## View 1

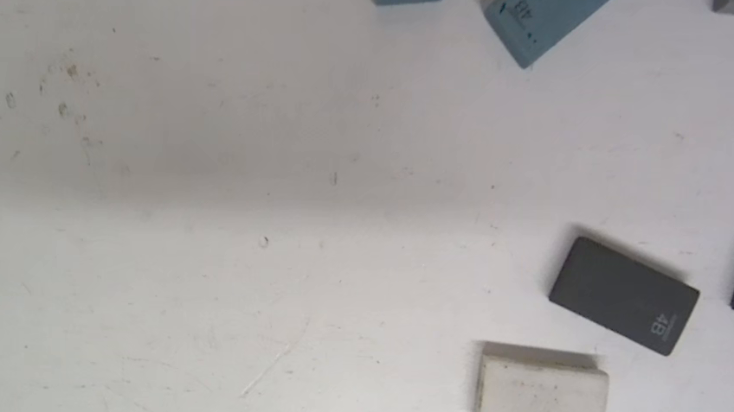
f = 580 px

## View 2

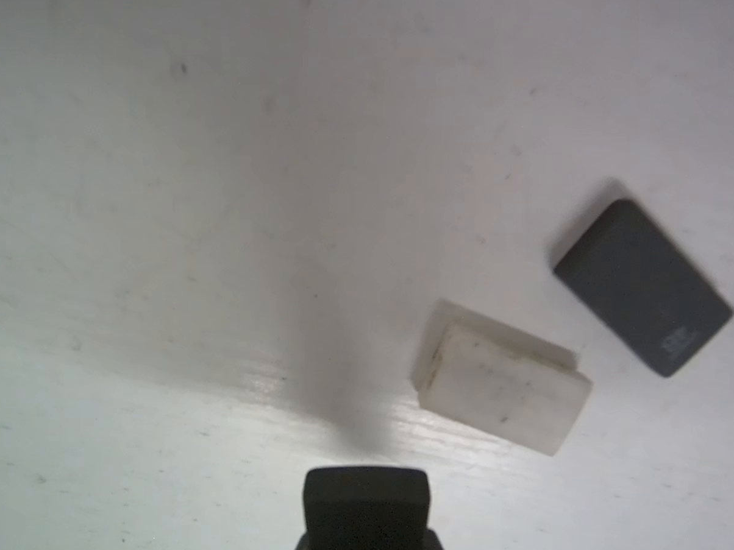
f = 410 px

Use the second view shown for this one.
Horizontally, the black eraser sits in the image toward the right.
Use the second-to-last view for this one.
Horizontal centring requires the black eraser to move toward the left.
